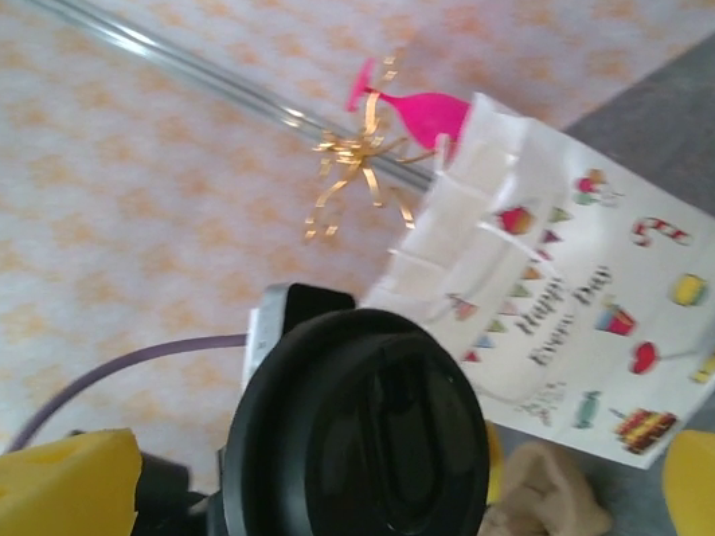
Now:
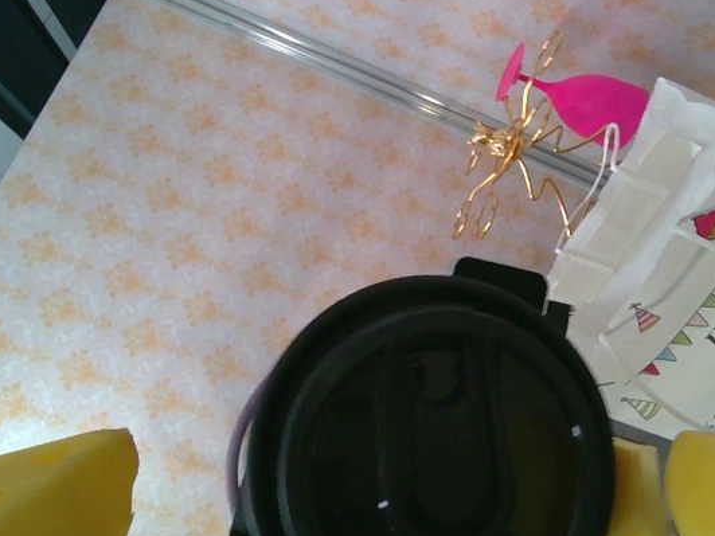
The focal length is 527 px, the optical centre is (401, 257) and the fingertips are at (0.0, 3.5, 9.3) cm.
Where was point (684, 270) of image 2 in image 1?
[493, 263]
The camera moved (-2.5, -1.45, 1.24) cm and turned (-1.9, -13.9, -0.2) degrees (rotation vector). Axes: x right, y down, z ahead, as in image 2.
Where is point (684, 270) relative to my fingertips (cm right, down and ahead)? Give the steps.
Same point in image 1: (493, 263)
Lens distortion: too large to triangulate
Depth ~ 30.4 cm
Right of the camera ~ 16.5 cm
Down from the camera ~ 0.8 cm
From the fingertips = (right, down, depth) - fingertips = (16.5, 0.8, 30.4) - (0.0, 3.5, 9.3) = (16.5, -2.7, 21.1) cm
If I closed now, would that point be between the fingertips? no
